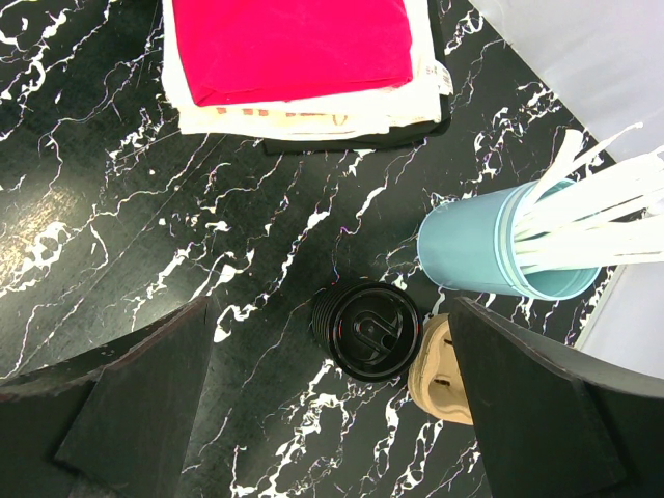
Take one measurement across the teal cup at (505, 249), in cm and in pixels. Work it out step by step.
Real size: about 9.7 cm
Opposite edges: (491, 193), (517, 295)
Apparent size = sqrt((517 - 491)^2 + (295 - 193)^2) = 105 px
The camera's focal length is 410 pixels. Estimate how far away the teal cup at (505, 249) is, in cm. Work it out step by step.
Distance from the camera = focal length * real size / apparent size = 410 * 9.7 / 105 = 37.9 cm
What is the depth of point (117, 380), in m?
0.08
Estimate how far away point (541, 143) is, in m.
0.54
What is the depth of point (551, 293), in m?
0.37
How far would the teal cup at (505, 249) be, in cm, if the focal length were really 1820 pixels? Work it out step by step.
Distance from the camera = focal length * real size / apparent size = 1820 * 9.7 / 105 = 168.1 cm
